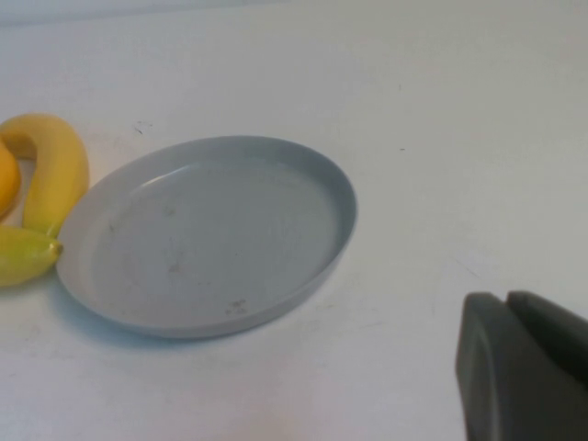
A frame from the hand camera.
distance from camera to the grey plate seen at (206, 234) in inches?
14.4 in
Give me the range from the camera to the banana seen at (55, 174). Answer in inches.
15.0 in
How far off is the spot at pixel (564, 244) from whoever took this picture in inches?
13.0 in
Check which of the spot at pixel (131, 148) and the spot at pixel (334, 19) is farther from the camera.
the spot at pixel (334, 19)
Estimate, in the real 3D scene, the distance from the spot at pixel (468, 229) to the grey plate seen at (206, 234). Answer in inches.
6.6 in
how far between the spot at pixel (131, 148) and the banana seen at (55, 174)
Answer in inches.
3.7 in
